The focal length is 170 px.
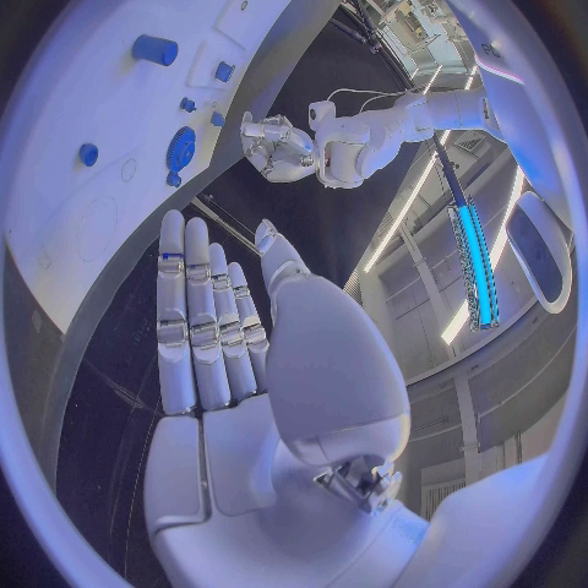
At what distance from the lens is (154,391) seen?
52.7cm

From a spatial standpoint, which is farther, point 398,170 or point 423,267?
point 423,267

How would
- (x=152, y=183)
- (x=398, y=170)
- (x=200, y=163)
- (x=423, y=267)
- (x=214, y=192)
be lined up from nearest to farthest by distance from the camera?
(x=152, y=183) < (x=200, y=163) < (x=214, y=192) < (x=398, y=170) < (x=423, y=267)

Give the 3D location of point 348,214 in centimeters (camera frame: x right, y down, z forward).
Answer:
(45.3, -47.9, 114.7)

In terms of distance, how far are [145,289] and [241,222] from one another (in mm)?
620

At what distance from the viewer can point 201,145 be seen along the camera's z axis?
0.817 ft

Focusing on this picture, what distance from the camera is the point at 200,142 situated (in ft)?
0.784

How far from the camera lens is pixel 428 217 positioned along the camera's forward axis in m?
2.204

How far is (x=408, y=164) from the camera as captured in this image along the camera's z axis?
1047 mm

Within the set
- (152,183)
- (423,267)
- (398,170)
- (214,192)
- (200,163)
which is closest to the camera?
(152,183)

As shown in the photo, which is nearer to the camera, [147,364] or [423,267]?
[147,364]

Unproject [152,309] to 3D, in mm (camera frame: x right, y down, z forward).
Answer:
(-648, 59, 627)

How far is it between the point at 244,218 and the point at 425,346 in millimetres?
2754

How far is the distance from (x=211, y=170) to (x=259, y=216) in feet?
1.951

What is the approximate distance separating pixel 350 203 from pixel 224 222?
34.98 inches

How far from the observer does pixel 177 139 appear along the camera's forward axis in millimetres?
162

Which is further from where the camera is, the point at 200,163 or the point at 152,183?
the point at 200,163

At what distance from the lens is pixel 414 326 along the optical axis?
2.142m

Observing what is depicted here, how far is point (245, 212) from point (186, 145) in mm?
788

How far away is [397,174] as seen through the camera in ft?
3.542

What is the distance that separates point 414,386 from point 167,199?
1.970 m

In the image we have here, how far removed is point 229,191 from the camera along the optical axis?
84.7 cm

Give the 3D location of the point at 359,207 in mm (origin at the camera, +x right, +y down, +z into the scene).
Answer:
(549, -535, 1144)
